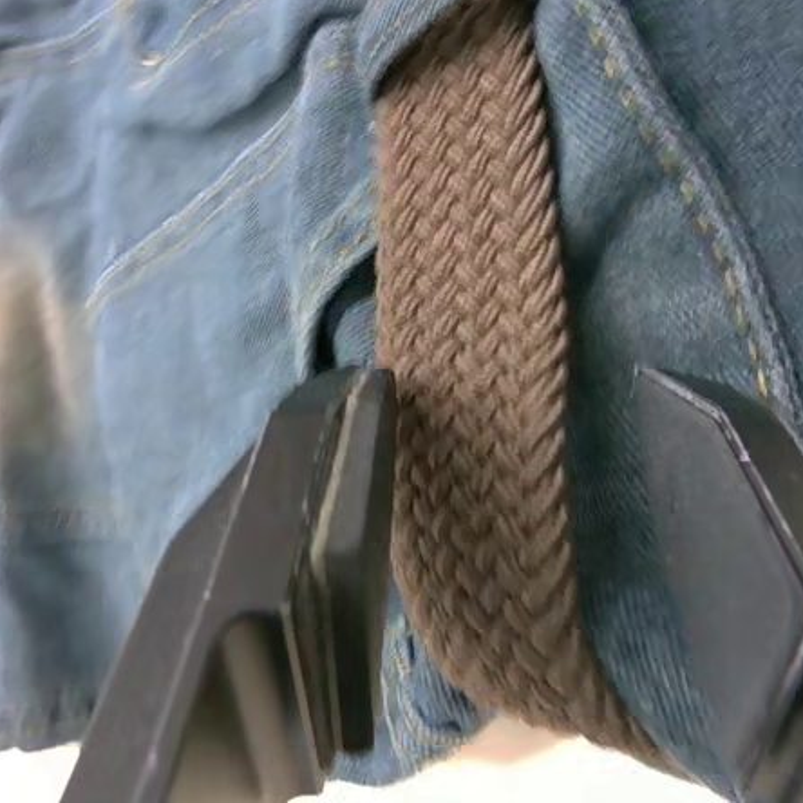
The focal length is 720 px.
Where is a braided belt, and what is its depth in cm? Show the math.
Position in the image: (472, 297)
Opposite edges: (415, 45), (548, 727)
Span in the image = sqrt((548 - 415)^2 + (727 - 45)^2) = 695 px
Actual span: about 8.8 cm
Depth = focal length * actual span / span in the image = 720 * 8.8 / 695 = 9.1 cm
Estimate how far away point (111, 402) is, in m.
0.176
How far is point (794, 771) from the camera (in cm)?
6.0
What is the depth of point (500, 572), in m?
0.084
